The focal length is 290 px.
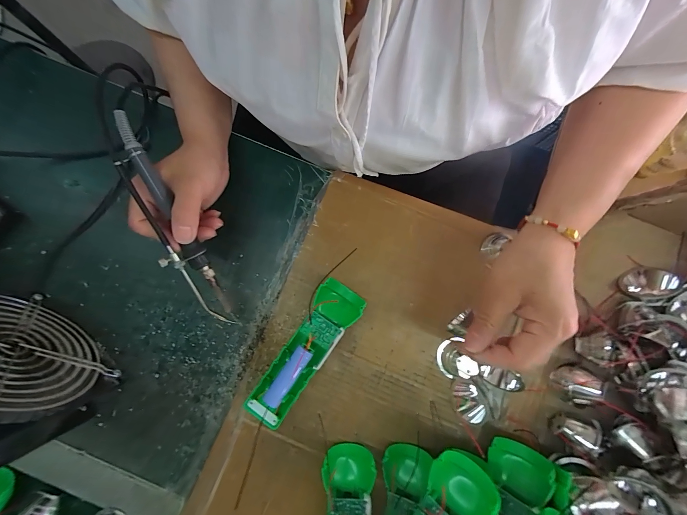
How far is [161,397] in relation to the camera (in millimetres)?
308

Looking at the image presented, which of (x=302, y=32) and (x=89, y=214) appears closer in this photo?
(x=302, y=32)

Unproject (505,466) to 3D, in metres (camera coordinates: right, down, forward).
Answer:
(0.152, 0.196, 0.271)

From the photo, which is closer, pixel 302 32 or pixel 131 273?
pixel 302 32

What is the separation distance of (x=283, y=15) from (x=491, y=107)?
0.15m

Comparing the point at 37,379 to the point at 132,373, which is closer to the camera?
the point at 37,379

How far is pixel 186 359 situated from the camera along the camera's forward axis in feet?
1.04

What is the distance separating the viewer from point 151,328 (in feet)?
1.04

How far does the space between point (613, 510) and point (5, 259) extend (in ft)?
1.94

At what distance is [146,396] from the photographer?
308 millimetres

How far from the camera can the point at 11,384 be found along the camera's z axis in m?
0.21

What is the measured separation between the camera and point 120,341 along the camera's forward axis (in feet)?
1.03

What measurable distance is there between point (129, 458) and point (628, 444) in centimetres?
48.1

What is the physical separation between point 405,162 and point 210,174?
18.7 cm

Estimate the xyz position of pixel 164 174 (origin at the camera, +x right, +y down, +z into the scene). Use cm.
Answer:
(-16.1, -7.5, 26.0)

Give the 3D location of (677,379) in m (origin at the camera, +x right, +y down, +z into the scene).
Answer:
(0.292, 0.107, 0.253)

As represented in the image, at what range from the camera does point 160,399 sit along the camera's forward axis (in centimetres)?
30.7

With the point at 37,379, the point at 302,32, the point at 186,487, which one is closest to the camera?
the point at 302,32

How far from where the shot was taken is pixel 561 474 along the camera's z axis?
24.0 centimetres

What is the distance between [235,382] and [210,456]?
73 mm

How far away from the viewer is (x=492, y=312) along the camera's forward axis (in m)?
0.23

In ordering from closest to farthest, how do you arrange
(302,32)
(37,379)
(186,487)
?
(302,32)
(37,379)
(186,487)

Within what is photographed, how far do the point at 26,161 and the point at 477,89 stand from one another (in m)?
0.46
